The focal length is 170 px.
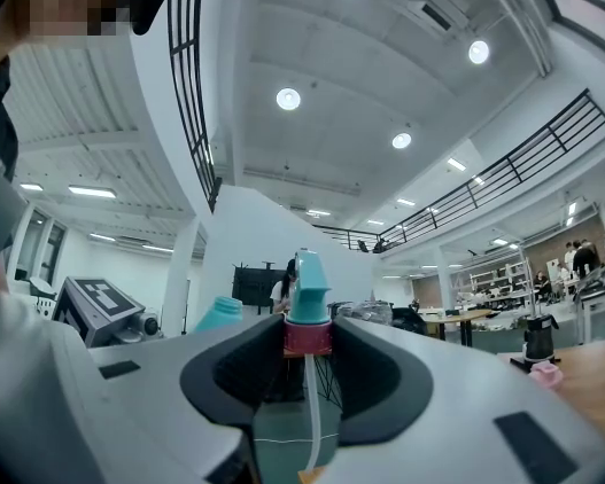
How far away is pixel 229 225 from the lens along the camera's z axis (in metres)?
3.183

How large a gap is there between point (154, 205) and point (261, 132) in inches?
134.14

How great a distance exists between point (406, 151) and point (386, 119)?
1299 mm

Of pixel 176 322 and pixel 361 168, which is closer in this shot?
pixel 176 322

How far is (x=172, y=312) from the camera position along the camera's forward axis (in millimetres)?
2124

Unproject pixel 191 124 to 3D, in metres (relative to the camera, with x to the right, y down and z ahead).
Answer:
(-1.572, -1.600, 1.882)

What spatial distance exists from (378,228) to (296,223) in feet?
18.433

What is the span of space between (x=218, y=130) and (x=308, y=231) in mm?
3489

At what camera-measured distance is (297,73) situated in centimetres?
289.6

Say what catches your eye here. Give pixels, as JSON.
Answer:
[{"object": "magenta collar", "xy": [307, 336]}, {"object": "thin white dip tube", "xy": [313, 410]}]

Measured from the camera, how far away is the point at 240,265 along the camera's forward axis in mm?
3019

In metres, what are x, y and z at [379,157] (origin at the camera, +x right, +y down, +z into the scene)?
(2.377, -2.612, 4.713)

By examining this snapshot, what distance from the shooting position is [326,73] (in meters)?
2.858

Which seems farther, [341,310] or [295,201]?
[295,201]

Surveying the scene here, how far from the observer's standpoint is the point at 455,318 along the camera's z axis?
162.0 centimetres

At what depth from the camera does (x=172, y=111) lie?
1.255m

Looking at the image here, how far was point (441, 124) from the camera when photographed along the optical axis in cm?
330.3
